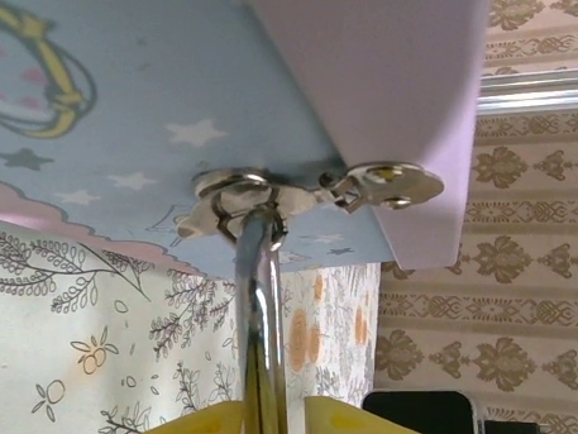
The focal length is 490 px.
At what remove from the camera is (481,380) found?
63.1 centimetres

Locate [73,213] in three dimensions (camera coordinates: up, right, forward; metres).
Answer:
(0.001, -0.039, 0.086)

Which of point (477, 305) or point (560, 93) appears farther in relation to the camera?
point (560, 93)

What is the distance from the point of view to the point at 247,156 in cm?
6.4

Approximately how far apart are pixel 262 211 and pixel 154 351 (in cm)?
10.2

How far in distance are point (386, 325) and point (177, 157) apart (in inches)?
26.12

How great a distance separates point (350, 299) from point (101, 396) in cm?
35.9

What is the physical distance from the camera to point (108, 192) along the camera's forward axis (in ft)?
0.25

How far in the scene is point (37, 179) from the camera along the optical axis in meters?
0.07

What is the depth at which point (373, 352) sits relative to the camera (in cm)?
62.2

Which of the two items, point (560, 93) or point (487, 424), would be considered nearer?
point (487, 424)

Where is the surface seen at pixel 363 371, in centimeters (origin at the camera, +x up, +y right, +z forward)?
(-17.3, 8.3, 54.7)

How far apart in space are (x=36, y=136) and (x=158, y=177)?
18 millimetres

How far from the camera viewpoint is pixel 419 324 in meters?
0.68

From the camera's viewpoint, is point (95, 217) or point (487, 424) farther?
point (487, 424)

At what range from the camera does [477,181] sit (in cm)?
73.9

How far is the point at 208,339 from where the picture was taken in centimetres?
19.0

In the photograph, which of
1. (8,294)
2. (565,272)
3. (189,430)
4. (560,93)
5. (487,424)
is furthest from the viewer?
(560,93)

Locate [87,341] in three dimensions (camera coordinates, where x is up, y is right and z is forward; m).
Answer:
(-0.033, -0.053, 0.125)

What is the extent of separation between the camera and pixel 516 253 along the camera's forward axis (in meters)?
0.68

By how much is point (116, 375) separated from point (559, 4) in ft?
2.27

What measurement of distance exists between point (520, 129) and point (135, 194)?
777mm

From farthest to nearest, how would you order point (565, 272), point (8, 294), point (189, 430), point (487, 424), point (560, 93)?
point (560, 93), point (565, 272), point (487, 424), point (8, 294), point (189, 430)
